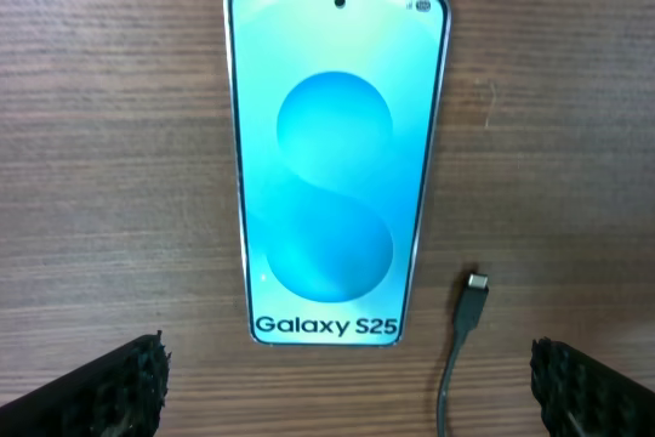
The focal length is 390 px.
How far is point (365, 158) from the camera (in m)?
0.144
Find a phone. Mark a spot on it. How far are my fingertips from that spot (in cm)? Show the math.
Where the fingertips would meet: at (353, 359), depth: about 9.5 cm
Phone: at (336, 61), depth: about 12.8 cm
Forward = object depth - fingertip depth = 12.8 - 9.5 = 3.3 cm
Right of the fingertips: about -0.6 cm
Down from the fingertips: about -8.5 cm
Total distance = sqrt(forward^2 + right^2 + down^2) = sqrt(3.3^2 + (-0.6)^2 + (-8.5)^2) = 9.1 cm
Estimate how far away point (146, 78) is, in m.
0.133
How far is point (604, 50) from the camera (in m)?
0.141
